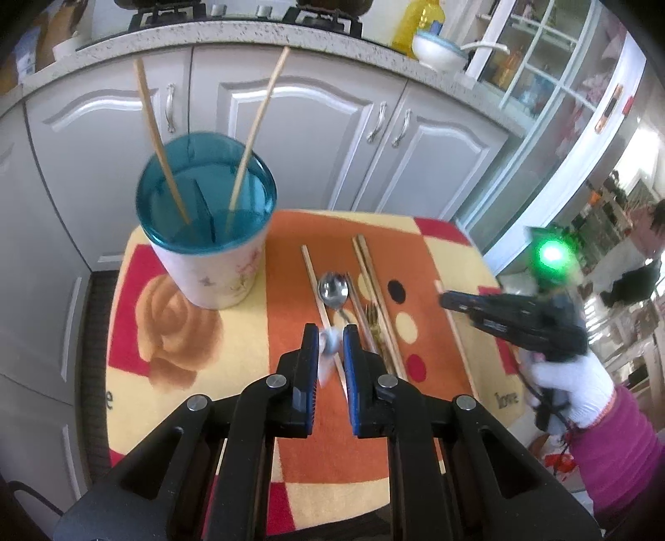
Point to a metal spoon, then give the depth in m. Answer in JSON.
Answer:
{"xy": [333, 287], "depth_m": 0.287}

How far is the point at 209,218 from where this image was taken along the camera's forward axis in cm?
19.8

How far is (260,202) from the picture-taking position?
21.4 centimetres

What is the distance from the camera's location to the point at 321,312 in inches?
11.21

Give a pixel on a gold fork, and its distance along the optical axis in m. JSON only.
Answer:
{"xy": [373, 318], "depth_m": 0.297}

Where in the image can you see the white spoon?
(331, 342)

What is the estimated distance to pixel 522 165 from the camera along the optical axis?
2.086 feet

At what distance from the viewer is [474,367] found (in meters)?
0.295

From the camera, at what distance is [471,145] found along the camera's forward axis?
61.0cm

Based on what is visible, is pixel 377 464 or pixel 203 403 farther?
pixel 377 464

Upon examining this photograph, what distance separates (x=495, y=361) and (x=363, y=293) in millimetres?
234

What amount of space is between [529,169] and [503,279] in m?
0.826

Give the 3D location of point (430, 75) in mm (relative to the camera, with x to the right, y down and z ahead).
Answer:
(217, -418, 395)

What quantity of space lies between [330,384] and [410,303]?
157 mm

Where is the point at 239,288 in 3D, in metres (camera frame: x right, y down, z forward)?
(-0.086, 0.016, 0.236)

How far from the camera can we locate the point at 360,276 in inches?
13.11

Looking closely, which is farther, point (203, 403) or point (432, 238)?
point (432, 238)

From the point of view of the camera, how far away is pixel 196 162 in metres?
0.207

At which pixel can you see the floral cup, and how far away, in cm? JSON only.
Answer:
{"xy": [208, 233], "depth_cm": 20.2}

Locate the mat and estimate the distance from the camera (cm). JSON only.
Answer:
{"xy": [175, 329], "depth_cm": 22.6}

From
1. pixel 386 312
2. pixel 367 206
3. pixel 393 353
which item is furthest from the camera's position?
pixel 367 206

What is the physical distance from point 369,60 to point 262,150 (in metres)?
0.298
